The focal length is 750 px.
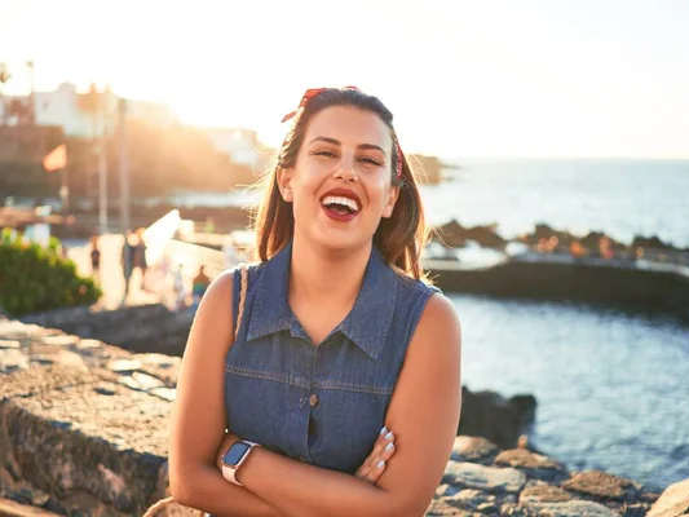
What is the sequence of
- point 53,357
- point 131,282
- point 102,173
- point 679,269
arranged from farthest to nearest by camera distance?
point 679,269 → point 102,173 → point 131,282 → point 53,357

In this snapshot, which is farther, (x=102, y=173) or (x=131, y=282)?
(x=102, y=173)

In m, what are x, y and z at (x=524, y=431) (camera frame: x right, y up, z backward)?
(4.45, -4.27, -18.69)

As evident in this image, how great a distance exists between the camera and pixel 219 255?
940 inches

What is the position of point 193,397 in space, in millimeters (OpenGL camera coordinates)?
(-394, -362, -1956)

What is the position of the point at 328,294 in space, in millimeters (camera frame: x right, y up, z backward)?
(-41, -93, -1973)

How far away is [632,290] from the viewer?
41.3 meters

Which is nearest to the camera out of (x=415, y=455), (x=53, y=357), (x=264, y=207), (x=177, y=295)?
(x=415, y=455)

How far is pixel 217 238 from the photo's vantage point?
3112 centimetres

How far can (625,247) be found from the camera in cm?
4792

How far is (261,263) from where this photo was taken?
82.6 inches

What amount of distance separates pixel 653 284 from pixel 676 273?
57.2 inches

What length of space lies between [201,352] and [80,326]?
10.4 metres

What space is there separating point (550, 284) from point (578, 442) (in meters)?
23.9

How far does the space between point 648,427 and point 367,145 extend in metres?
22.5

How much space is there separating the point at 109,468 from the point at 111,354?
195cm

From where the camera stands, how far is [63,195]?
134 feet

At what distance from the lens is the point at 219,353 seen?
1960 millimetres

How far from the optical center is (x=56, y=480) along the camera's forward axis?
323cm

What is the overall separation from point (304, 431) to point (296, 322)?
27cm

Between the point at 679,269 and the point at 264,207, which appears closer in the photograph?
the point at 264,207

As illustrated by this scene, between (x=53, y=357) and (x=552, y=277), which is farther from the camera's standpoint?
(x=552, y=277)

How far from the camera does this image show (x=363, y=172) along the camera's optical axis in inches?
73.3
